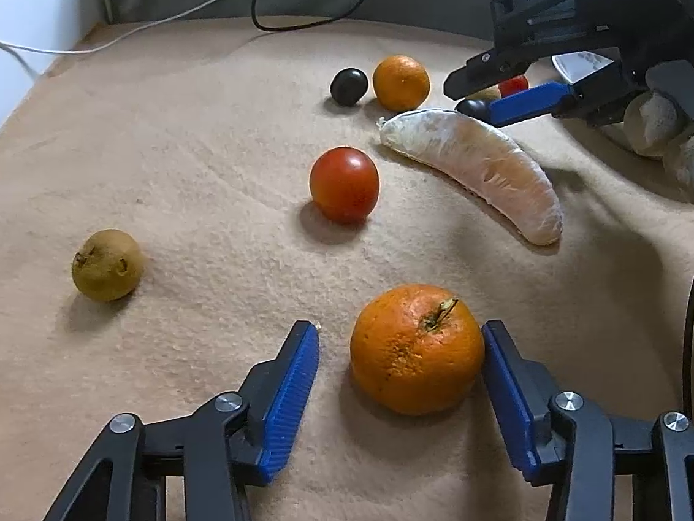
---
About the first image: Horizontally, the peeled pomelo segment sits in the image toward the right.
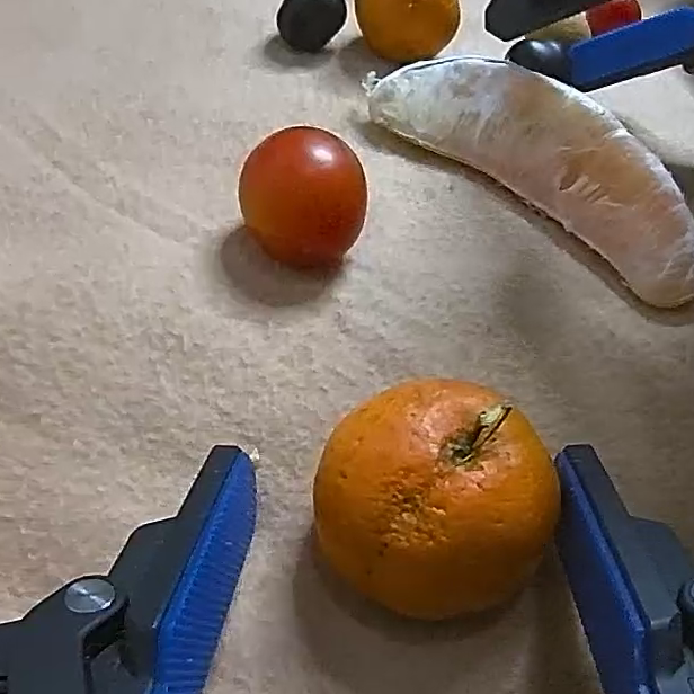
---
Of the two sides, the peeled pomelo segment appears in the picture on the right.
